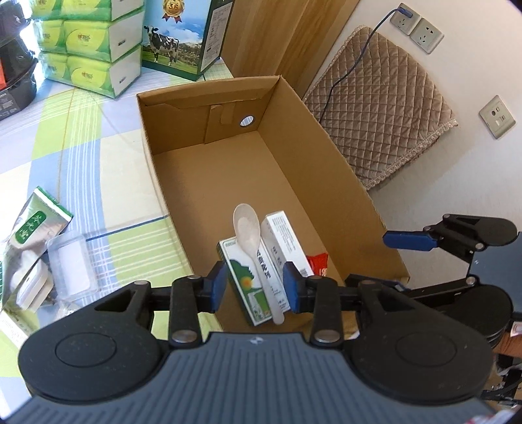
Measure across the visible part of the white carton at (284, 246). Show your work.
Real size ~ 4.0 cm
Edges: (269, 254), (298, 241)
Apparent size = sqrt((298 - 269)**2 + (254 - 241)**2) = 32 px
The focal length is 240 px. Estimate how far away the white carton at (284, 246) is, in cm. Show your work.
Depth = focal length * real size / apparent size = 240 * 4.0 / 32 = 30.0 cm
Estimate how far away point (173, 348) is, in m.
0.06
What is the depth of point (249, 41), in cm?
59.0
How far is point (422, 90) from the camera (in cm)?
47.4
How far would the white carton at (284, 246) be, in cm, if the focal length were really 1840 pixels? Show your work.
Depth = focal length * real size / apparent size = 1840 * 4.0 / 32 = 230.0 cm
